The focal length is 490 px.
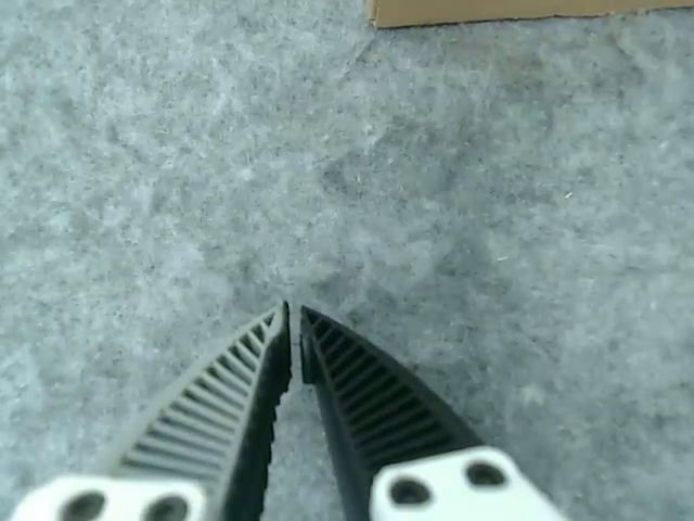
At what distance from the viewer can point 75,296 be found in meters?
0.153

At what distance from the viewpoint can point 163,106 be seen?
0.540ft

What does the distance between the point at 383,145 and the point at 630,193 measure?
8.0 centimetres

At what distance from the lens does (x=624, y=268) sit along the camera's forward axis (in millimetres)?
151

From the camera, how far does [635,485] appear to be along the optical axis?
0.140 m

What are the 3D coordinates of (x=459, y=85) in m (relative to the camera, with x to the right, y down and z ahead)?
(0.038, -0.060, 0.164)

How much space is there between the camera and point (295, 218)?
0.156m

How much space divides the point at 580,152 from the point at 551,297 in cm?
4.9

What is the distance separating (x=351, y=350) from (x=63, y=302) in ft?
0.323

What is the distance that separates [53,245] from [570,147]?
169 mm

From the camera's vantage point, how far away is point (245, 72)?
0.546 feet

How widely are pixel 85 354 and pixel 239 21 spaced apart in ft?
0.399

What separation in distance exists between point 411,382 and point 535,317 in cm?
6.6

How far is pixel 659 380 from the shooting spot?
0.145 m

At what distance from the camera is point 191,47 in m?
0.169

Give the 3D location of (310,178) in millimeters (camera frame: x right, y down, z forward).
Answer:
(-12, -28, 159)

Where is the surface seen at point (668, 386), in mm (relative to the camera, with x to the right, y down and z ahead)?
(95, 36, 145)

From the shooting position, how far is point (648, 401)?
0.144 meters
